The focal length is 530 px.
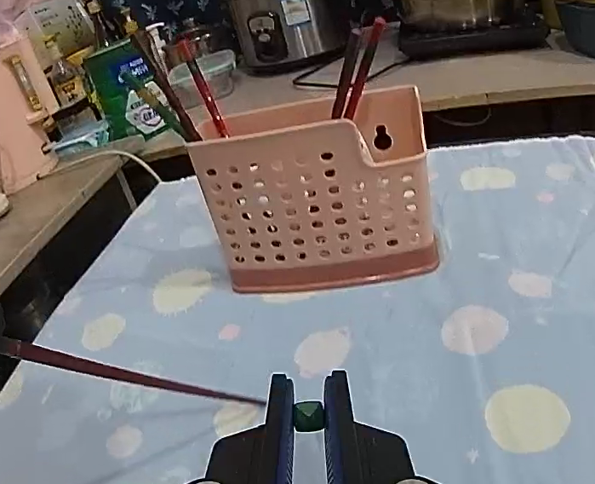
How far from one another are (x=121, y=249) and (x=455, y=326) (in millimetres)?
399

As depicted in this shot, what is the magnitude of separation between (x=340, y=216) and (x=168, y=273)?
205 mm

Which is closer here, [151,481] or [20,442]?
[151,481]

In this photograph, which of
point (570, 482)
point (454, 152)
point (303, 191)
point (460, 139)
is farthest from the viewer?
point (460, 139)

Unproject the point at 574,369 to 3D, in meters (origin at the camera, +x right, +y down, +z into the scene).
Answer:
(0.180, 0.082, 0.303)

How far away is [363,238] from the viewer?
0.424 m

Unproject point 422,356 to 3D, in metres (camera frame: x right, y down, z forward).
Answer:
(0.086, 0.079, 0.351)

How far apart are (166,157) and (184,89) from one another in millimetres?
203

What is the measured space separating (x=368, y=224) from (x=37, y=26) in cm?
113.8

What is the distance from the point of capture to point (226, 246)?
1.490 feet

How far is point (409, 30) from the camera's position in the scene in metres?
0.941

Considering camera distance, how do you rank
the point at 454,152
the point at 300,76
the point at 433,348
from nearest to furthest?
the point at 433,348 < the point at 454,152 < the point at 300,76

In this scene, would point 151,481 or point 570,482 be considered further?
point 151,481

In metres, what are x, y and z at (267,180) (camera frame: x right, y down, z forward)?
(-0.023, -0.048, 0.406)

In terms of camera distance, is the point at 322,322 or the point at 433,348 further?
the point at 322,322

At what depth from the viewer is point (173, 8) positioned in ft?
4.365

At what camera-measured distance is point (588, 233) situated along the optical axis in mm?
416

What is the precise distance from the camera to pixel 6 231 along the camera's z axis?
668mm

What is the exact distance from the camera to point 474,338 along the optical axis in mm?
348

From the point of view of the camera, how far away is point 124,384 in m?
0.404

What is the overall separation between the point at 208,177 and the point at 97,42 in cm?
101.6

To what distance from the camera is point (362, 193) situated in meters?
0.404

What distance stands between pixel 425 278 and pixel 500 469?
188 millimetres
